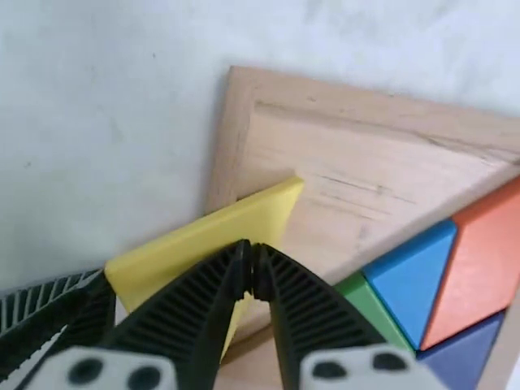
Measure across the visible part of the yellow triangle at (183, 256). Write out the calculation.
True size ~ 6.3 cm
Edge pixels: (113, 288), (293, 207)
Size in the image = sqrt((293 - 113)**2 + (288 - 207)**2) = 197 px
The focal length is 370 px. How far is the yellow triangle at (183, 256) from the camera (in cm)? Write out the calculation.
Distance from the camera = focal length * true size / size in the image = 370 * 6.3 / 197 = 11.8 cm
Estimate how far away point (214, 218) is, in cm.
12.0
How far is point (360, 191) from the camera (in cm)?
12.5
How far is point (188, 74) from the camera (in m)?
0.116
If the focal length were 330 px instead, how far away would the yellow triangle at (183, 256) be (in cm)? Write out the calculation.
Distance from the camera = focal length * true size / size in the image = 330 * 6.3 / 197 = 10.6 cm
